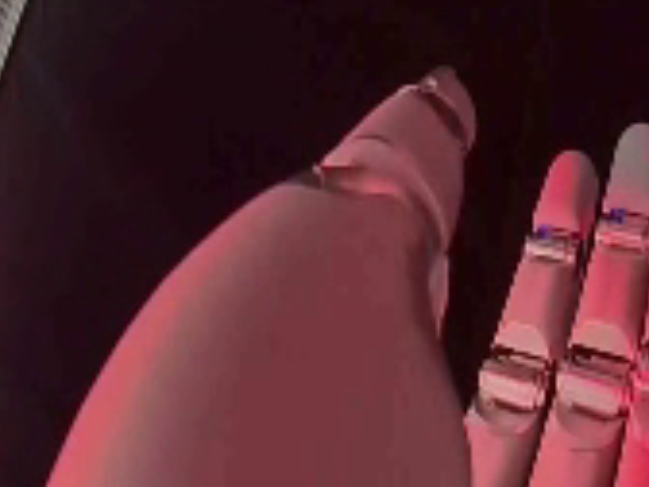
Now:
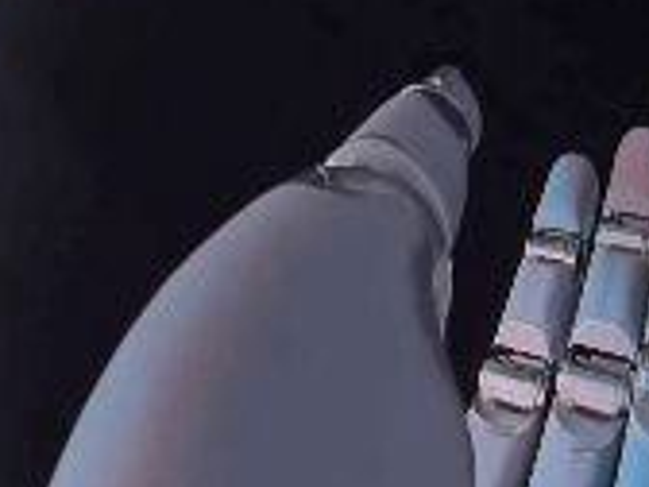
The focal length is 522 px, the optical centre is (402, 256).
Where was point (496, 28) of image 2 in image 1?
[543, 53]
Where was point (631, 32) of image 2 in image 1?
out of view
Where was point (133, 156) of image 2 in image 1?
[185, 180]
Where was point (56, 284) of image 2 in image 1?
[109, 304]
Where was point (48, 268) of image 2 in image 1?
[101, 289]
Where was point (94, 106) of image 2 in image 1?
[145, 130]
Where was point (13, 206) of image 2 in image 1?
[65, 228]
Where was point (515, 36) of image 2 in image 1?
[562, 61]
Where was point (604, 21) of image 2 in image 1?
out of view
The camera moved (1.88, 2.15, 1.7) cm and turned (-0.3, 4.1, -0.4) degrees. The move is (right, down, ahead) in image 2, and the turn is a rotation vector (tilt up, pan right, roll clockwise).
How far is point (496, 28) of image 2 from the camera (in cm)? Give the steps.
Match in image 1: (543, 53)
Lens distortion: too large to triangulate
Estimated depth ≈ 67.3 cm
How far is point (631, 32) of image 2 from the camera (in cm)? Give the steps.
Match in image 1: out of view, so can't triangulate
Estimated depth ≈ 63.5 cm
